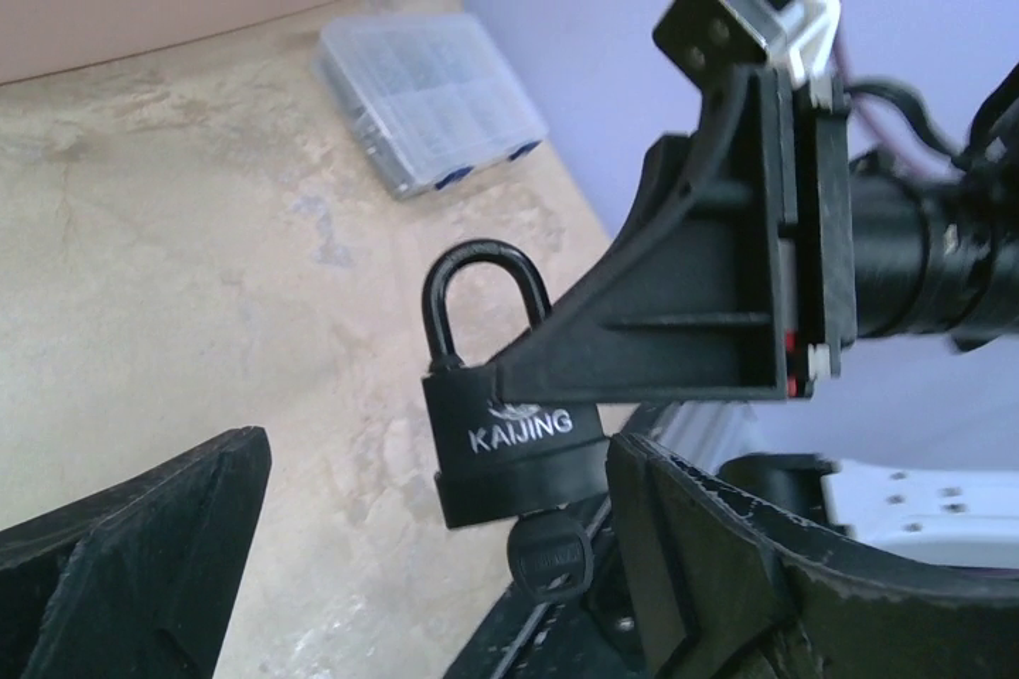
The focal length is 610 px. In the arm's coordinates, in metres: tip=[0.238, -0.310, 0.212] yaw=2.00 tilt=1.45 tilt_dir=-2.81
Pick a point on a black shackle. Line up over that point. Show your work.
Black shackle: at (486, 251)
Spot straight below the gripper: (166, 576)
Error right in the picture ≈ 0.016 m
Error up in the picture ≈ 0.069 m
Picture right, in the arm's axes = (cos(yaw), sin(yaw)) = (cos(2.00), sin(2.00)) = (-0.416, 0.909)
Picture up, in the arm's axes = (-sin(yaw), cos(yaw)) = (-0.909, -0.416)
Move = error right × picture right + error up × picture up = 0.016 × (-0.416, 0.909) + 0.069 × (-0.909, -0.416) = (-0.069, -0.014) m
Target = tip + move = (0.238, -0.310) + (-0.069, -0.014) = (0.169, -0.324) m
Distance to move = √((-0.069)² + (-0.014)²) = 0.070 m
Lined up already (within 0.02 m)? 0.070 ≥ 0.02, so no
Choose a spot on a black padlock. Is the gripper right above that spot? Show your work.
Black padlock: at (518, 449)
Spot straight below the gripper: (166, 576)
Error right in the picture ≈ 0.039 m
Error up in the picture ≈ 0.012 m
Picture right, in the arm's axes = (cos(yaw), sin(yaw)) = (cos(2.00), sin(2.00)) = (-0.416, 0.909)
Picture up, in the arm's axes = (-sin(yaw), cos(yaw)) = (-0.909, -0.416)
Move = error right × picture right + error up × picture up = 0.039 × (-0.416, 0.909) + 0.012 × (-0.909, -0.416) = (-0.027, 0.030) m
Target = tip + move = (0.238, -0.310) + (-0.027, 0.030) = (0.211, -0.280) m
Distance to move = √((-0.027)² + 0.030²) = 0.040 m
Lined up (within 0.02 m)? 0.040 ≥ 0.02, so no
